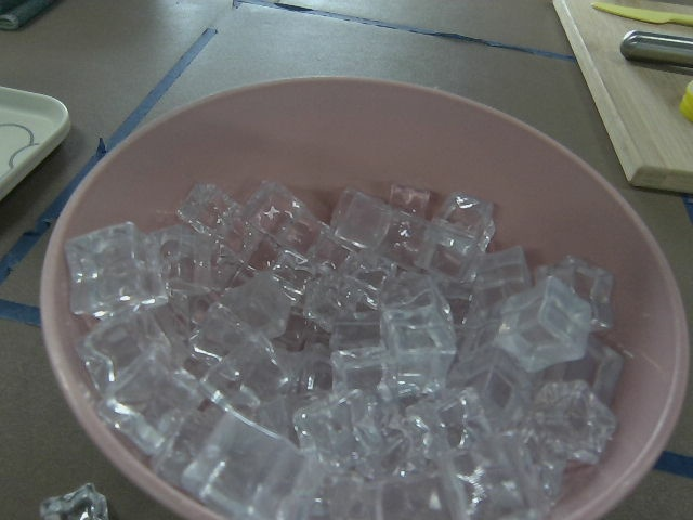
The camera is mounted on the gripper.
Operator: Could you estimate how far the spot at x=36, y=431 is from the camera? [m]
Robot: 0.209 meters
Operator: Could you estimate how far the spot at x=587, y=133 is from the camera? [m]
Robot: 0.401 meters
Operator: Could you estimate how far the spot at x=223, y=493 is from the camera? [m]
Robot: 0.122 meters
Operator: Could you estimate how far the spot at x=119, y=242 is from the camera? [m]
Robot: 0.163 meters
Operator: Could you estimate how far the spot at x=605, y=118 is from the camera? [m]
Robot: 0.406 meters
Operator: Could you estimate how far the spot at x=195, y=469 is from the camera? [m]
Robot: 0.123 meters
